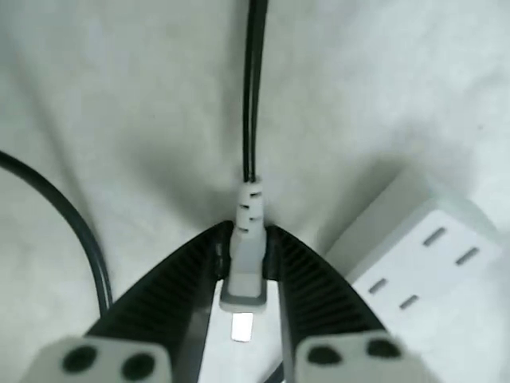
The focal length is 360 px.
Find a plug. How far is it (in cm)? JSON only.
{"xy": [242, 267], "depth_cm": 11.7}
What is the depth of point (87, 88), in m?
0.104
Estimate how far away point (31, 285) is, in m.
0.139
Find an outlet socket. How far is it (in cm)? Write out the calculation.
Pixel: (426, 255)
Opposite edges: (368, 207), (453, 288)
Size in the image = √((453 - 368)² + (288 - 207)²) = 117 px
Physical size ≈ 3.6 cm
Depth = focal length · physical size / size in the image = 360 · 3.6 / 117 = 11.1 cm
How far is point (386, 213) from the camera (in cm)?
11.1
